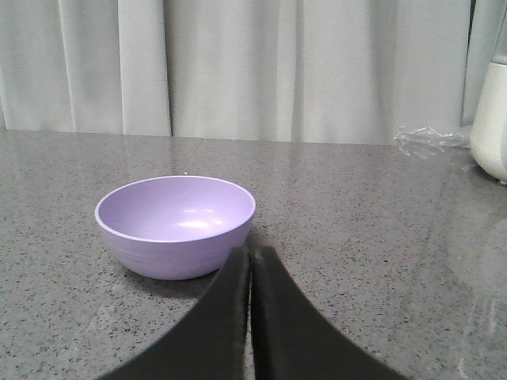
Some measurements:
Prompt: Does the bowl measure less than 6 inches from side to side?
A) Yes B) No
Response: A)

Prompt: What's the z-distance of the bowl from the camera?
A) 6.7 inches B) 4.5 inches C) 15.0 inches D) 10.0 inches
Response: C)

